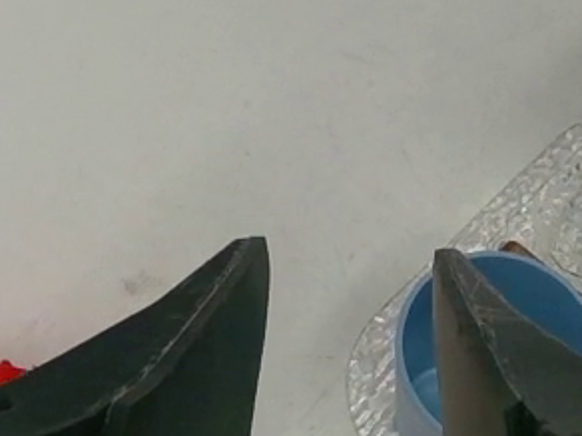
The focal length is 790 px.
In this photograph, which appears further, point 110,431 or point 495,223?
point 495,223

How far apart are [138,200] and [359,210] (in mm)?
137

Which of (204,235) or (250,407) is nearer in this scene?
(250,407)

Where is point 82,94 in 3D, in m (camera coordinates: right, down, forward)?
(-0.137, -0.083, 0.532)

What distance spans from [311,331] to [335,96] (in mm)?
166

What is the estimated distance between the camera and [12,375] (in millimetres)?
373

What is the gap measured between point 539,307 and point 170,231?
234mm

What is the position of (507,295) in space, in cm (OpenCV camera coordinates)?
(9.9, 3.5, 35.2)

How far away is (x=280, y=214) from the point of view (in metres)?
0.49

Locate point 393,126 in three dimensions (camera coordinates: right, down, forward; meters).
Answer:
(0.069, -0.062, 0.519)

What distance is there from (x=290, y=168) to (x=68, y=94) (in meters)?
0.16

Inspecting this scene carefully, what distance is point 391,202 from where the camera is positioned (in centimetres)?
49.5

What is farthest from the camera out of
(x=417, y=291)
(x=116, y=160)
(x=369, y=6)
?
(x=369, y=6)

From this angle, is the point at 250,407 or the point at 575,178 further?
the point at 575,178

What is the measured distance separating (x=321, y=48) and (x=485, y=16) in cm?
12.5

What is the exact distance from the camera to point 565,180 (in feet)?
1.63

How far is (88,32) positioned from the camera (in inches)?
21.88

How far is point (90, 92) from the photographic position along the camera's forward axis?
0.53 metres

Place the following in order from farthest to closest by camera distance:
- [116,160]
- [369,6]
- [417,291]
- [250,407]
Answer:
[369,6]
[116,160]
[417,291]
[250,407]

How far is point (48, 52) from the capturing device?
1.796ft

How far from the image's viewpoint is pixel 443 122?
1.709 feet

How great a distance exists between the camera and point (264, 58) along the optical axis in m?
0.55

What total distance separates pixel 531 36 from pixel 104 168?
31.2 cm
